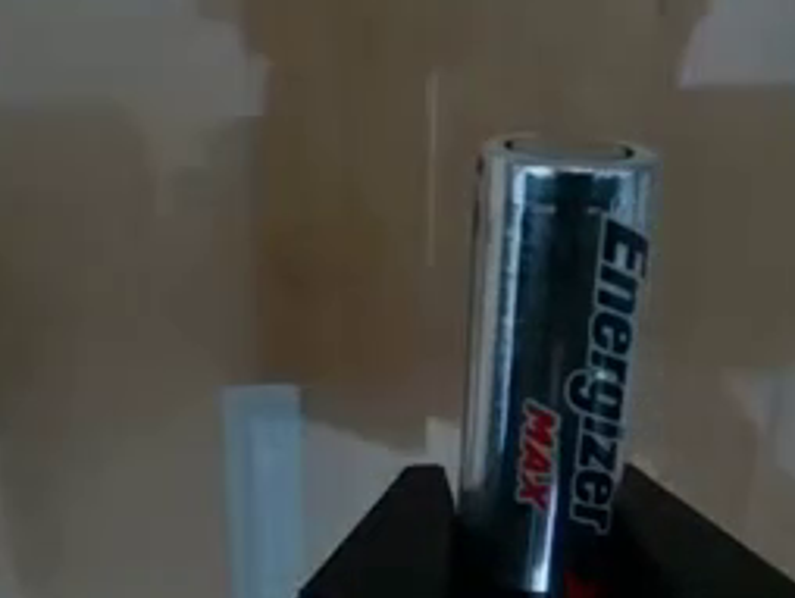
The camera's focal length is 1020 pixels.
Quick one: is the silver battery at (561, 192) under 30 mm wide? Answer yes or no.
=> yes
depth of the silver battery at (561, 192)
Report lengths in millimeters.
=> around 76 mm
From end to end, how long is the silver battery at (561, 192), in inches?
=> around 1.4 in
